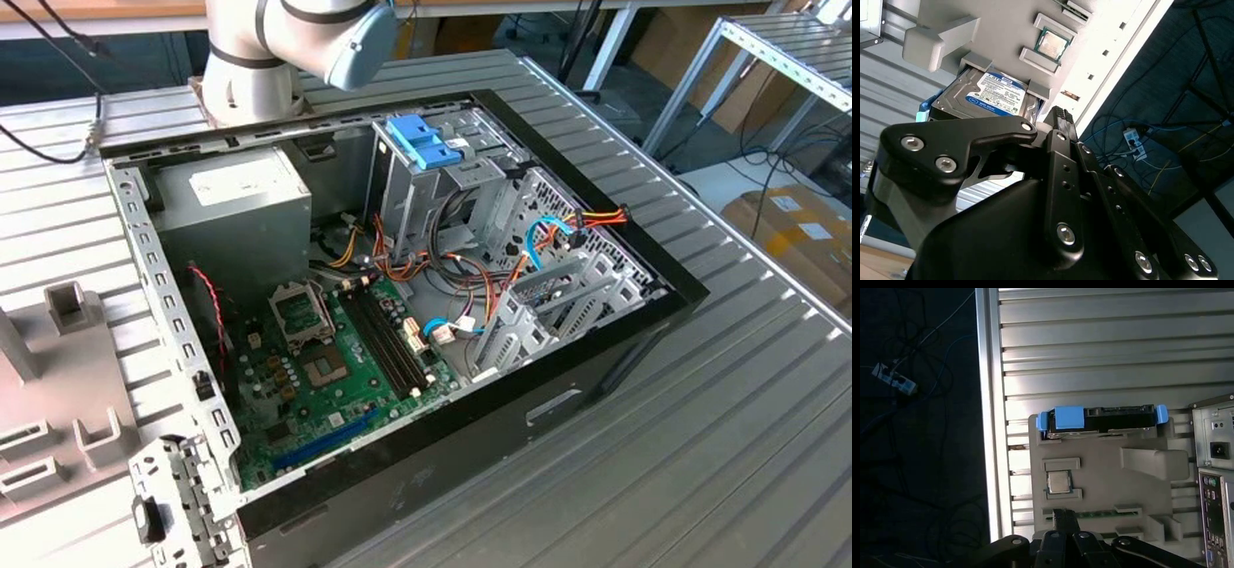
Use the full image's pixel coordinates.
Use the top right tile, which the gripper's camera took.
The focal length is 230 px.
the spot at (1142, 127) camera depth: 51.8 inches
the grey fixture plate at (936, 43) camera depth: 7.6 inches
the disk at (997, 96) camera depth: 10.9 inches
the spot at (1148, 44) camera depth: 42.8 inches
